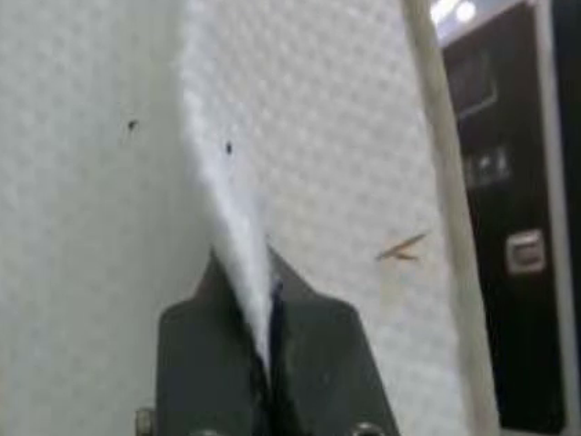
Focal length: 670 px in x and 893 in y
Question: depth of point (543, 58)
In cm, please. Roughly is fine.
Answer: In this image, the depth of point (543, 58) is roughly 242 centimeters.

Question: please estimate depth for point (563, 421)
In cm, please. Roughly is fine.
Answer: From the viewpoint of this photo, point (563, 421) is 236 centimeters away.

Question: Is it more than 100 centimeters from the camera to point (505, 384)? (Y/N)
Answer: Y

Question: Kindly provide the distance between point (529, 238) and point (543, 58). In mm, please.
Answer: Point (529, 238) and point (543, 58) are 459 millimeters apart.

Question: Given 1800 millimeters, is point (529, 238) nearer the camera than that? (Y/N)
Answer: N

